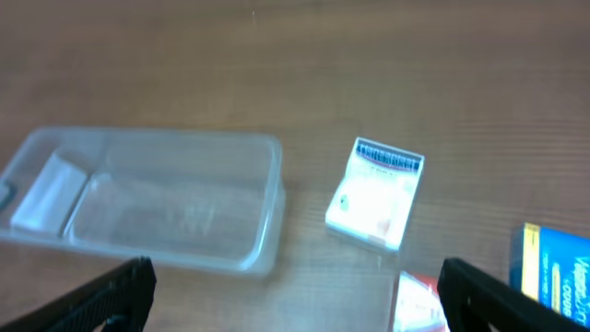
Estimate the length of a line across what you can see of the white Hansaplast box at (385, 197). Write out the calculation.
Real size ≈ 7.6 cm
Opposite edges: (340, 184), (411, 205)
Size in pixels = √((411 - 340)² + (205 - 184)²) = 74 px
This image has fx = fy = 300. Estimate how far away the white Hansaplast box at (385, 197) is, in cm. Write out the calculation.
Depth = focal length × real size / size in pixels = 300 × 7.6 / 74 = 30.8 cm
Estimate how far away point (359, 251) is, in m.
0.331
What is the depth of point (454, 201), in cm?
34.0
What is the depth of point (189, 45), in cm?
55.5
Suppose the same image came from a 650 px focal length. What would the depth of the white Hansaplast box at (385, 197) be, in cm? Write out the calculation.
Depth = focal length × real size / size in pixels = 650 × 7.6 / 74 = 66.8 cm
